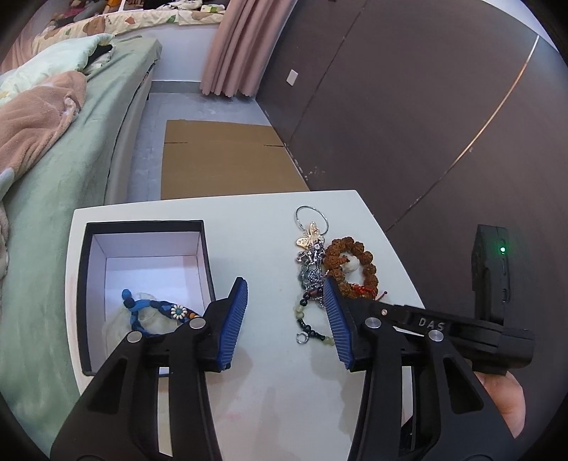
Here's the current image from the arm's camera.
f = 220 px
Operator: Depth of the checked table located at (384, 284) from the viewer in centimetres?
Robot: No checked table in view, so I can't say.
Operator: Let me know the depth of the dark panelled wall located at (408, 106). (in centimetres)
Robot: I'd estimate 57.2 cm.
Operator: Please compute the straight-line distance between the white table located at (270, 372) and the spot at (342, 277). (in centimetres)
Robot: roughly 13.0 cm
